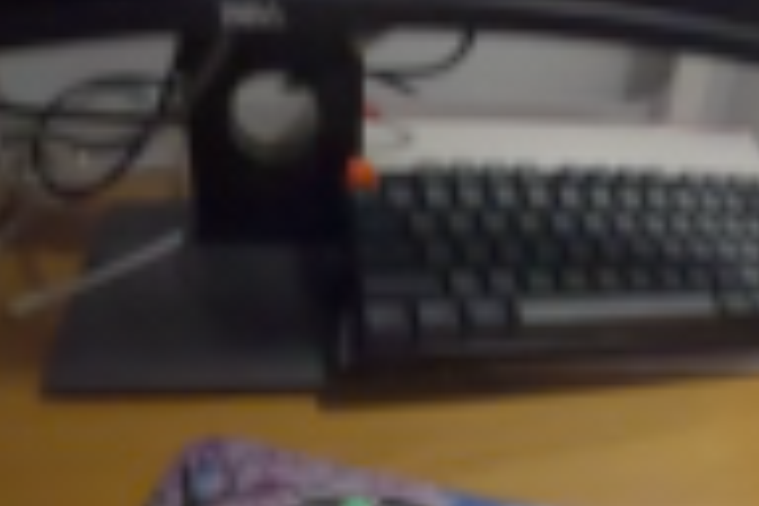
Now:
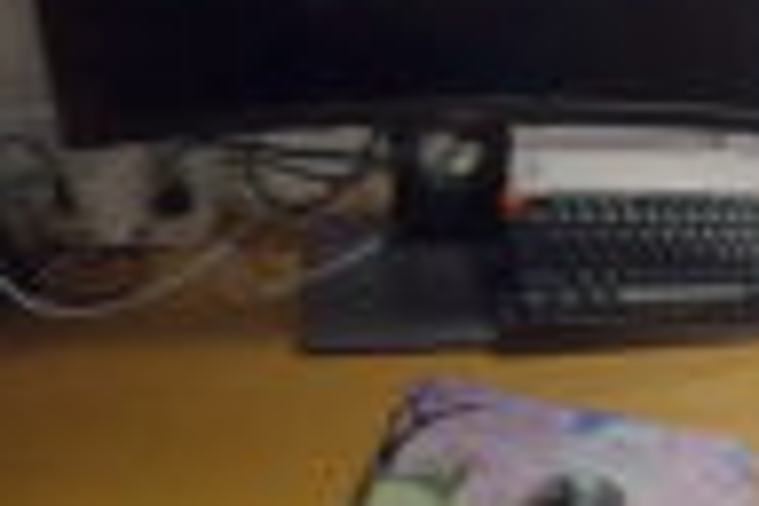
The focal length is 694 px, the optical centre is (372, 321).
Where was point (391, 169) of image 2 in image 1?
[185, 123]
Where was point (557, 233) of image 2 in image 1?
[425, 220]
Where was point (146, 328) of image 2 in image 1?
out of view
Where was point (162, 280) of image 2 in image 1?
out of view
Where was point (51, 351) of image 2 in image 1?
out of view
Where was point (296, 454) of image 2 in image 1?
out of view
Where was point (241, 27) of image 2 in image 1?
out of view
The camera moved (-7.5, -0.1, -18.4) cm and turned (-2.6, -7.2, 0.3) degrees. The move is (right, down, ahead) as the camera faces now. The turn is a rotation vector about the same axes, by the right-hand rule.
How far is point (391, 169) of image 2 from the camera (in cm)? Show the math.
Match in image 1: (185, 123)
Lens distortion: too large to triangulate
Depth ≈ 57.2 cm
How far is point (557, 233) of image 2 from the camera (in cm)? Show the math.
Match in image 1: (425, 220)
Lens distortion: small
Without the rotation = (425, 220) rotated by (2.6, 7.2, -0.3) degrees = (514, 185)
Disparity in y = 185 - 233 = -48 px
Pixels from centre = 185 - 321 = -136 px
Depth = (focal length · move down - pixels from centre · move ahead) / disparity = (694 · (-0.1) - (-136) · (-18.4)) / (-48) = (-69.4 - 2502.4) / (-48) = -2571.8 / (-48) = 53.6 cm
